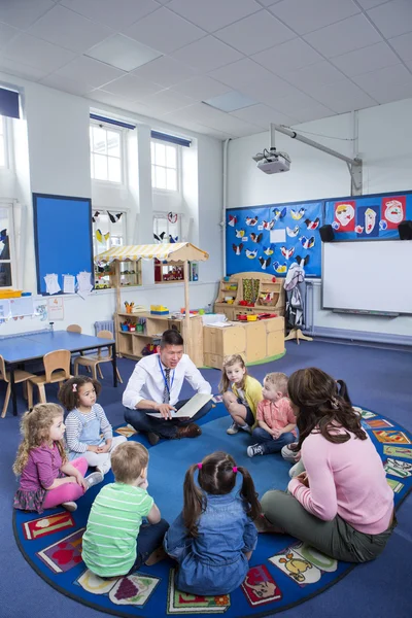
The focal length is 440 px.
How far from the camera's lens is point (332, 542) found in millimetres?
2076

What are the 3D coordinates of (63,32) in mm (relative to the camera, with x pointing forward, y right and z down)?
(4543, -1478, -2865)

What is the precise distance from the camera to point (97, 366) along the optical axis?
18.9 ft

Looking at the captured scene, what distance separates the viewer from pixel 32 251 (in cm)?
596

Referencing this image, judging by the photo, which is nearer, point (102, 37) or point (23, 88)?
point (102, 37)

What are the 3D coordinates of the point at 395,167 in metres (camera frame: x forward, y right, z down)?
(6.82, 2.94, -2.20)

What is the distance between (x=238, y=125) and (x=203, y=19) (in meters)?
3.56

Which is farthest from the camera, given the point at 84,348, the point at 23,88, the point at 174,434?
the point at 23,88

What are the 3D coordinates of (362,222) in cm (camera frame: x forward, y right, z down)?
(715, 255, -140)

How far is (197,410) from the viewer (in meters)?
3.50

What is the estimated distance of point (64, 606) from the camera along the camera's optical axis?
6.19 ft

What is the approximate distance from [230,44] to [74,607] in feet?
17.2

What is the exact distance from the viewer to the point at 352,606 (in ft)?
6.15

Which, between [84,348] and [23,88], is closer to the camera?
[84,348]

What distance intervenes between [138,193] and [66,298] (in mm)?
2220

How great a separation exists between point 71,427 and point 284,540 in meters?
1.56

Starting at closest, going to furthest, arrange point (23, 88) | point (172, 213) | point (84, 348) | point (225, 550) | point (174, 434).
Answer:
point (225, 550)
point (174, 434)
point (84, 348)
point (23, 88)
point (172, 213)

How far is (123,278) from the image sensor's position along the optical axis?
734 cm

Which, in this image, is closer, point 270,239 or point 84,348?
point 84,348

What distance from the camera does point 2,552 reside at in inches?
88.7

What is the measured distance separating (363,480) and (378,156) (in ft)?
20.6

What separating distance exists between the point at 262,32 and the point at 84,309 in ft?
13.8

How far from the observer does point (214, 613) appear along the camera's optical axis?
1.83m
